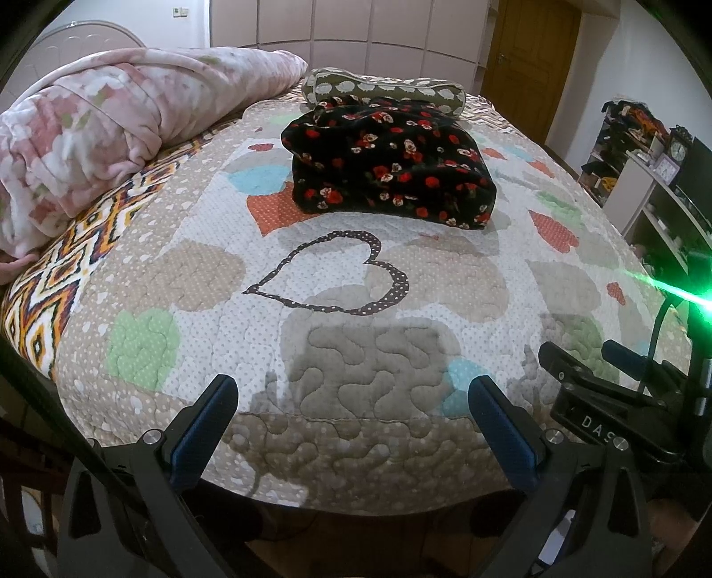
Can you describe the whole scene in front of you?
I am facing a bed covered with a patchwork quilt decorated with hearts. A folded black cloth with a red and pale print sits towards the far end in front of an olive bolster, and a pink floral duvet is bundled on the left. Cluttered shelves stand on the right, and black gripper fingers show at the bottom of the view.

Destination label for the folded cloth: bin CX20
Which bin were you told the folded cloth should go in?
The folded cloth should go in bin CX20.

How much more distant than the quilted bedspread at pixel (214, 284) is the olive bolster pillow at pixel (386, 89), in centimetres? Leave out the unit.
30.5

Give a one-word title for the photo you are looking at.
Bedroom

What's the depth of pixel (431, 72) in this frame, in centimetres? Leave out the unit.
149.9

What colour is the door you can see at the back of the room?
The door is brown.

